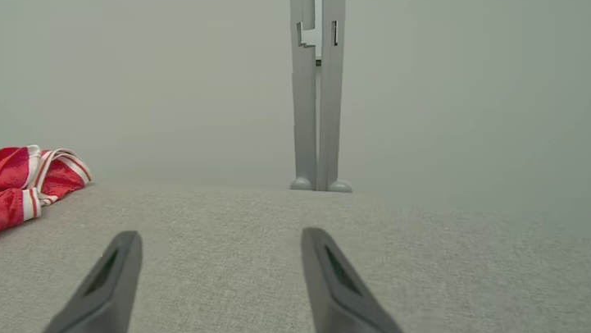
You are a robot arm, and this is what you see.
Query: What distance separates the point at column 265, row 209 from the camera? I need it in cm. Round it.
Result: Roughly 40 centimetres
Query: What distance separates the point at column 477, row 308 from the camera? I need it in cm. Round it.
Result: Roughly 27 centimetres
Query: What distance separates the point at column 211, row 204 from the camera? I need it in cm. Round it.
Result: Roughly 41 centimetres
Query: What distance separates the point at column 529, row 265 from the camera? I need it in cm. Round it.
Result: Roughly 32 centimetres
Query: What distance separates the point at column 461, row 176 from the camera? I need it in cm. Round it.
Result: Roughly 71 centimetres
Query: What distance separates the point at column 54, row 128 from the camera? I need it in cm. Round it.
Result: Roughly 82 centimetres
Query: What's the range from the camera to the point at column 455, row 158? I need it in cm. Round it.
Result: Roughly 70 centimetres
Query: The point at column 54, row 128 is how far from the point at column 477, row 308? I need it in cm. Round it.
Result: Roughly 86 centimetres
